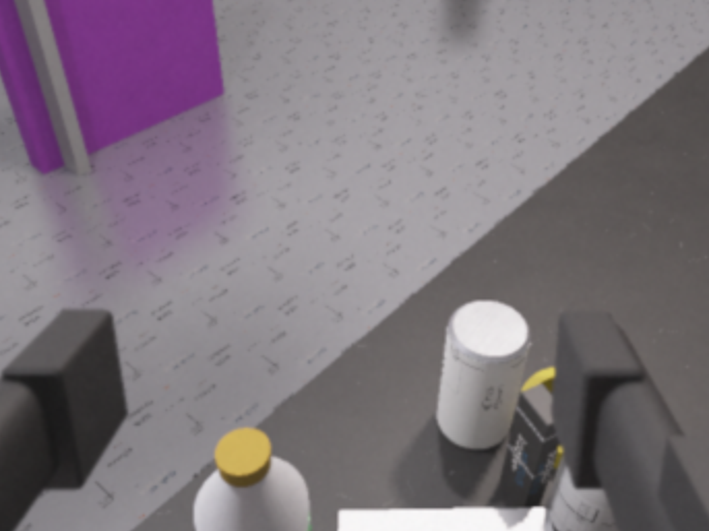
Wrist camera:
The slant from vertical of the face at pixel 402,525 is 90 degrees.
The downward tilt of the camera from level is 42 degrees.
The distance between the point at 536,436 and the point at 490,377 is 5.8 cm.
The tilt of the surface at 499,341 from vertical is 90 degrees.
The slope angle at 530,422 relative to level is 89 degrees.
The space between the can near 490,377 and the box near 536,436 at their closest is 2.8 cm.
